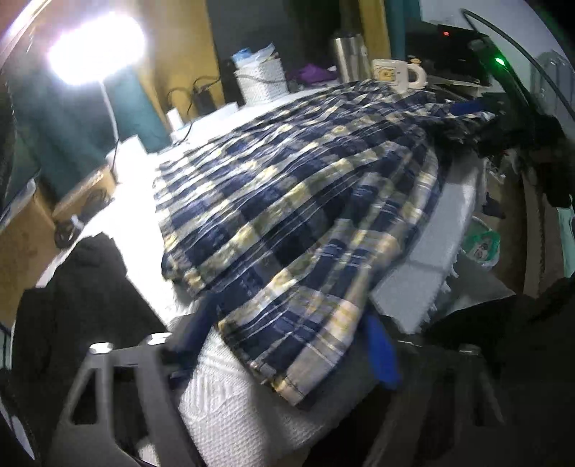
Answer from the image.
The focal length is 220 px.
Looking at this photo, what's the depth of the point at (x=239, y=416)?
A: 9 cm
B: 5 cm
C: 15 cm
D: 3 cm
A
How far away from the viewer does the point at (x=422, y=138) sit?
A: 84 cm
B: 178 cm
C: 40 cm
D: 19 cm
D
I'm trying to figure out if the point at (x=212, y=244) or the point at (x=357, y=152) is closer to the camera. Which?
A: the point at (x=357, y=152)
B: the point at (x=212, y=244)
B
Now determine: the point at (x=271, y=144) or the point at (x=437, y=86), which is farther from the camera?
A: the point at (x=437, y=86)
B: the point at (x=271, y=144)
A
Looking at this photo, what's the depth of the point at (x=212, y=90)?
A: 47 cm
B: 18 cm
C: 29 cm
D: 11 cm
A
